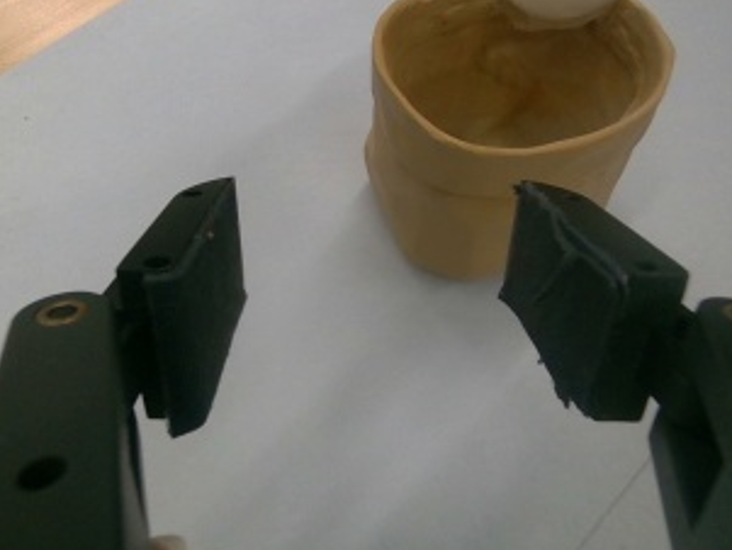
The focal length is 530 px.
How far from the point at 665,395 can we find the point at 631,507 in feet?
0.336

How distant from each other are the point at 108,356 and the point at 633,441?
0.538ft

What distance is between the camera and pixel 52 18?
278 mm

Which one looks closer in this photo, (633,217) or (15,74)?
(633,217)

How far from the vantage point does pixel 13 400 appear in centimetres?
6.0

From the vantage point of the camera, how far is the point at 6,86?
234 mm

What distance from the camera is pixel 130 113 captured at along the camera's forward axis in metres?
0.227

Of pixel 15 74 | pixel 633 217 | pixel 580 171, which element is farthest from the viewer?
pixel 15 74

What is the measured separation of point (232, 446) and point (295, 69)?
164mm

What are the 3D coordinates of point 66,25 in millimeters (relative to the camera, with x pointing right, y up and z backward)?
(-163, 136, -276)

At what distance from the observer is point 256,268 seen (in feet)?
0.645

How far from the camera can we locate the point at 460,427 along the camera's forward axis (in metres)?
0.174

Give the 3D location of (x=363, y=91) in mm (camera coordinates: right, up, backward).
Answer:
(-1, 81, -232)

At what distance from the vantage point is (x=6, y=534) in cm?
4.7

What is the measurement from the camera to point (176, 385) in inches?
3.31

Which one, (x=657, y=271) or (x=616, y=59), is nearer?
(x=657, y=271)

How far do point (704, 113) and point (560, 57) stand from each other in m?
0.097
